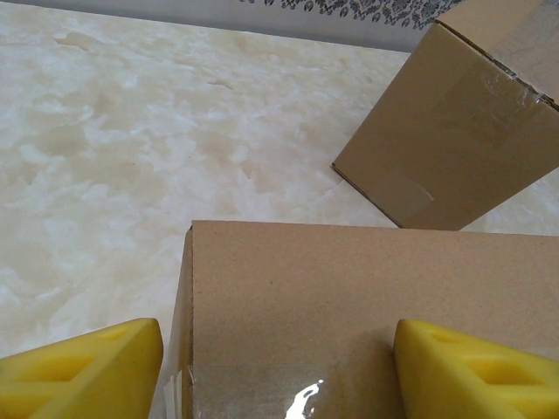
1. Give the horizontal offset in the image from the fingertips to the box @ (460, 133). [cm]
14.1 right
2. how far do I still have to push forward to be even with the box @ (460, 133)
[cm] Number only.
19.4
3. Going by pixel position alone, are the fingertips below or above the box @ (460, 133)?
below
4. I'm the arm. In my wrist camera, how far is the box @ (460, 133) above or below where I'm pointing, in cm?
1.2 up
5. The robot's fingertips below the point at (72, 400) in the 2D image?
no
